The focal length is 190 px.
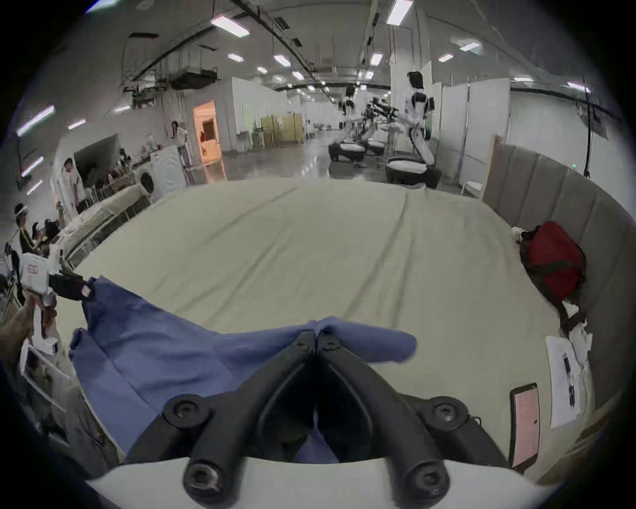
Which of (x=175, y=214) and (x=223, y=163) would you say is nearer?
(x=175, y=214)

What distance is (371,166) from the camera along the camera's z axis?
3165 mm

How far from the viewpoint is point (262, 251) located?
0.43m

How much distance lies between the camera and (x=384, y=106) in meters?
1.58

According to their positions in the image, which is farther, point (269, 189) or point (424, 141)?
point (424, 141)

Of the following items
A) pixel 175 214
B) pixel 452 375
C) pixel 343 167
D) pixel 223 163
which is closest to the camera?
pixel 452 375

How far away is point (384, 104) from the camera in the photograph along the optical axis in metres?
1.57

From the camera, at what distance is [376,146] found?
3.92m

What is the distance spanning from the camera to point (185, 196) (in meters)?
0.92

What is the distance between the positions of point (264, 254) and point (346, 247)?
0.625ft

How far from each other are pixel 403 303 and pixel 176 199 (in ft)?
4.03

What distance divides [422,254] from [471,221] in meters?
0.37

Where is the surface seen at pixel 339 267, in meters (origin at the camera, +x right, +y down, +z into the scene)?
(0.043, 0.027, 0.380)

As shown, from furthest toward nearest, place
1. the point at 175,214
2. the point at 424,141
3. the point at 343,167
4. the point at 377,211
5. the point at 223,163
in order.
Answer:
the point at 223,163, the point at 343,167, the point at 424,141, the point at 175,214, the point at 377,211

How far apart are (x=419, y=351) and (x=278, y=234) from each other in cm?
41.6

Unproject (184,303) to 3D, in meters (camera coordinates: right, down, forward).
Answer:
(-0.266, 0.096, 0.307)

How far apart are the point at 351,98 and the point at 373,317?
3836mm

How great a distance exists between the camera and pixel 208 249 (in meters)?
0.45

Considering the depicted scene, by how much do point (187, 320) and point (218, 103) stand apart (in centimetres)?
792.8

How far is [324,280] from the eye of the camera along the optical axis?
1.160ft

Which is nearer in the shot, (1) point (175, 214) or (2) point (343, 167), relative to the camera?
(1) point (175, 214)

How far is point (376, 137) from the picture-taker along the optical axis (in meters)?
3.97

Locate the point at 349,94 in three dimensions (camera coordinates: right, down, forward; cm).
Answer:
(59.0, -300.0, 264.5)
